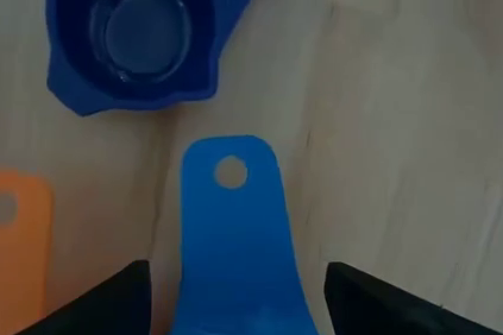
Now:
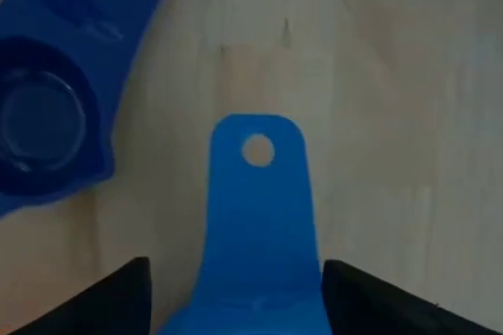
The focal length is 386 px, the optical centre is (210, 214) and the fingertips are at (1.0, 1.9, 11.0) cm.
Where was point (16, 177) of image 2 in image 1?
[113, 79]
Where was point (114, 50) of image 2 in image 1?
out of view
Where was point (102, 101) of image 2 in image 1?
[222, 18]
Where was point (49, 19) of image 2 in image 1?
out of view
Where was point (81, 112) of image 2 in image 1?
[188, 32]
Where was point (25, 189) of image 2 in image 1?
[122, 91]
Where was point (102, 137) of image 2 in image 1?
[211, 58]
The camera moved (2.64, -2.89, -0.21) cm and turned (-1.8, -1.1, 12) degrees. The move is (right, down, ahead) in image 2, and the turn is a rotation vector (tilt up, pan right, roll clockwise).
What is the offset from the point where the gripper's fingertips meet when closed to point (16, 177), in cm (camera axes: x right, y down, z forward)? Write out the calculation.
In image 1: (113, 79)
Lens distortion: small
Corrected for the turn = (113, 79) rotated by (1.8, 1.1, -12) degrees = (93, 89)
Disparity in y = 89 - 177 = -88 px
Pixels from centre = 89 - 214 = -125 px
Depth = (focal length · move down - pixels from centre · move ahead) / disparity = (386 · (-2.89) - (-125) · (-0.21)) / (-88) = (-1115.54 - 26.25) / (-88) = -1141.79 / (-88) = 13.0 cm
Right of the camera = (x - centre x) · depth / focal length = (16 - 210) · 13.0 / 386 = -6.5 cm
Down from the camera = (y - centre y) · depth / focal length = (177 - 214) · 13.0 / 386 = -1.2 cm
Offset = (right, down, depth) - fingertips = (-6.5, -1.2, 13.0) - (1.0, 1.9, 11.0) = (-7.5, -3.1, 2.0) cm
Between the fingers? no
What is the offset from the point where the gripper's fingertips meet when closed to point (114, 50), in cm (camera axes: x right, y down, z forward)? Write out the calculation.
In image 1: out of view, so can't triangulate
Depth by eye ≈ 12.0 cm
Right of the camera = (x - centre x) · depth / focal length = (114 - 210) · 12.0 / 386 = -3.0 cm
Down from the camera = (y - centre y) · depth / focal length = (50 - 214) · 12.0 / 386 = -5.1 cm
Offset = (right, down, depth) - fingertips = (-3.0, -5.1, 12.0) - (1.0, 1.9, 11.0) = (-4.0, -7.0, 1.0) cm
Between the fingers? no
